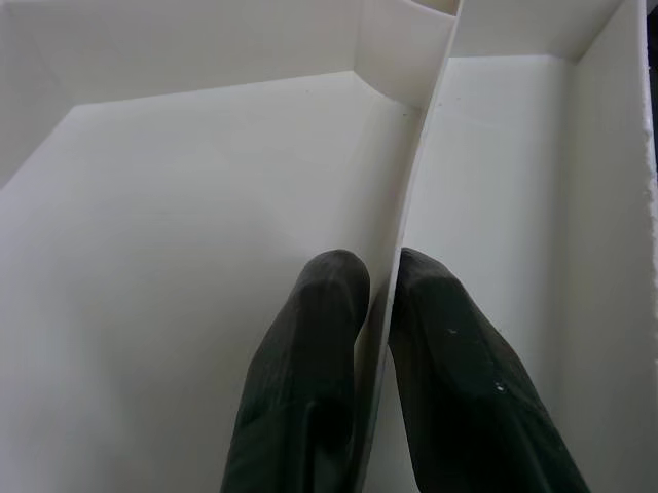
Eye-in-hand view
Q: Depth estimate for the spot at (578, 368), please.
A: 10.4 centimetres
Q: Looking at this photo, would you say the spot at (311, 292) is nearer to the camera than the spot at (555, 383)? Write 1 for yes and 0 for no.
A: 1
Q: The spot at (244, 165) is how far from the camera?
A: 16.4 centimetres
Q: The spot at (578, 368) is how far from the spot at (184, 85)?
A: 18.9 centimetres
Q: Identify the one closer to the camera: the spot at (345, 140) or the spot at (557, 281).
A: The spot at (557, 281)
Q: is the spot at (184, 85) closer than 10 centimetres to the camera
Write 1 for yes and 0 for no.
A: 0
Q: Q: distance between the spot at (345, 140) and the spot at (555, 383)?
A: 10.8 centimetres
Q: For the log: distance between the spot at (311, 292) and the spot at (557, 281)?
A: 8.7 centimetres
